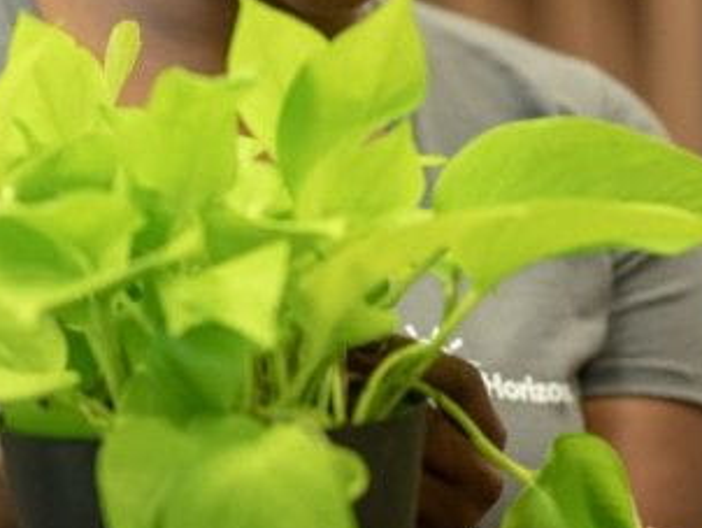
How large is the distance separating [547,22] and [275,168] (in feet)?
18.1

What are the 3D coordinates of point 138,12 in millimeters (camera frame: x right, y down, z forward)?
(-148, -175, 2080)

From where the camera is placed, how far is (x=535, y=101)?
2080 millimetres

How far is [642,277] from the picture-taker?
6.77 ft

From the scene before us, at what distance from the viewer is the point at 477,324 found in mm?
1971

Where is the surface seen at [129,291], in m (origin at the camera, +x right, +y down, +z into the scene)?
(-0.08, 0.01, 1.14)

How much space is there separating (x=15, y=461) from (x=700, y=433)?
0.93m

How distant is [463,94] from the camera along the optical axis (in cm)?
207

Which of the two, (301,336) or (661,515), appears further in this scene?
(661,515)

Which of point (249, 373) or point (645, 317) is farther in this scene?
point (645, 317)

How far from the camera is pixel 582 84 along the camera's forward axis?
2.12 m

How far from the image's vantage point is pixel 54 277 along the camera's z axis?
3.63ft

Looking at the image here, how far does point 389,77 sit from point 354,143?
0.03 metres

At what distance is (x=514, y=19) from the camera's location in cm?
670

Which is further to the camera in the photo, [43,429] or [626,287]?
[626,287]

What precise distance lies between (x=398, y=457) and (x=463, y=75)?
922 millimetres

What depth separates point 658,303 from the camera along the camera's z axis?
2.06m

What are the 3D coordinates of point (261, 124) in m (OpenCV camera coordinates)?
(-0.04, -0.06, 1.21)

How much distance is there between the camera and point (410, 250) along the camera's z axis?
1125mm

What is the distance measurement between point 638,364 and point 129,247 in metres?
0.96
